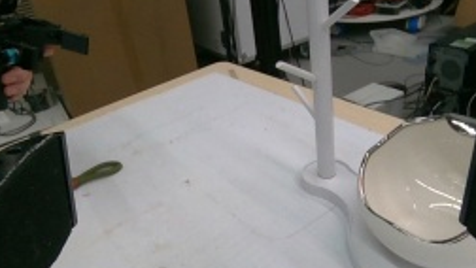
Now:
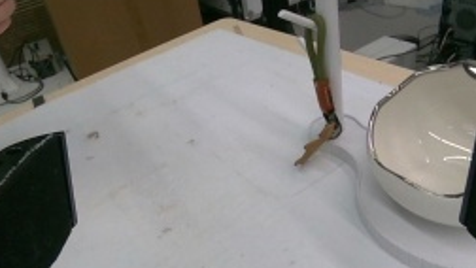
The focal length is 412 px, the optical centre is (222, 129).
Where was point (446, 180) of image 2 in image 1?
[433, 226]
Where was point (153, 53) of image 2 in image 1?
[151, 94]
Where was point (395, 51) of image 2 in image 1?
[384, 98]
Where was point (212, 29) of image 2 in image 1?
[208, 72]
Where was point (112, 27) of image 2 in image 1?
[108, 65]
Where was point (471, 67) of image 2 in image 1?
[454, 120]
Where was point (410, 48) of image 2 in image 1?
[398, 95]
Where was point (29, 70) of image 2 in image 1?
[22, 104]
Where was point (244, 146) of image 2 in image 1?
[239, 187]
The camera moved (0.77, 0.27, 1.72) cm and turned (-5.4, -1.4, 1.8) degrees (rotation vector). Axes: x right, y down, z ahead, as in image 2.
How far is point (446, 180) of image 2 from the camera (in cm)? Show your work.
Same point in image 1: (433, 226)
Lens distortion: small
Without the rotation = (433, 226) rotated by (5.4, 1.4, -1.8) degrees = (445, 180)
Shift in x = 445 - 446 = -1 px, too small to triangulate
Depth by eye ≈ 33.2 cm
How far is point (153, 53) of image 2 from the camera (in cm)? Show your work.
Same point in image 1: (151, 94)
Lens distortion: small
Without the rotation = (151, 94) rotated by (5.4, 1.4, -1.8) degrees = (159, 57)
Shift in x = 159 - 153 = 6 px, too small to triangulate
Depth by eye ≈ 80.1 cm
